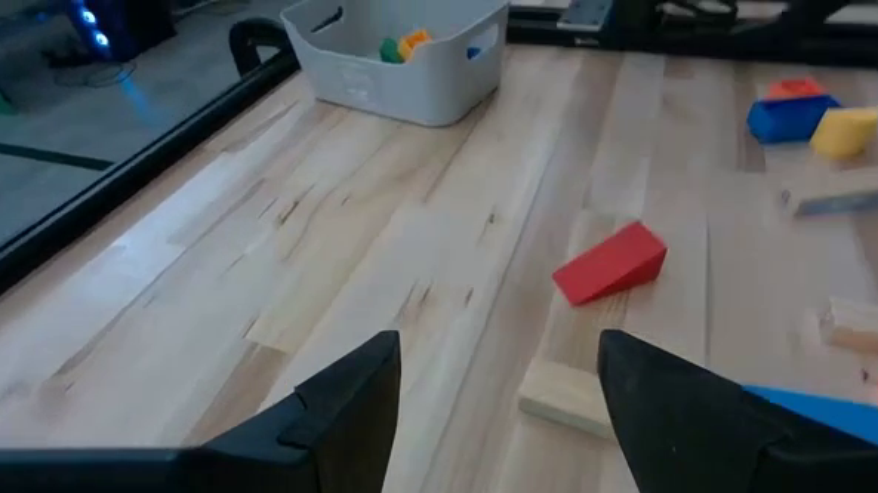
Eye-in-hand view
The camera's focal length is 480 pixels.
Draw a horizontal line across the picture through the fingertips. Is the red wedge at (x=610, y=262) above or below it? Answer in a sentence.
The red wedge at (x=610, y=262) appears above the fingertips in the picture.
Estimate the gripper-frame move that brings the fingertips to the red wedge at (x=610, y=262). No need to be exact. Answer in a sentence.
The hand-frame displacement from the fingertips to the red wedge at (x=610, y=262) is 0.08 m to the right, 0.04 m down and 0.18 m forward.
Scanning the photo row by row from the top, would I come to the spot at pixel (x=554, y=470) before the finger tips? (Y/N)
N.
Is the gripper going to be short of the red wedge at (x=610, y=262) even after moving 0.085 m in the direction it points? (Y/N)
Y
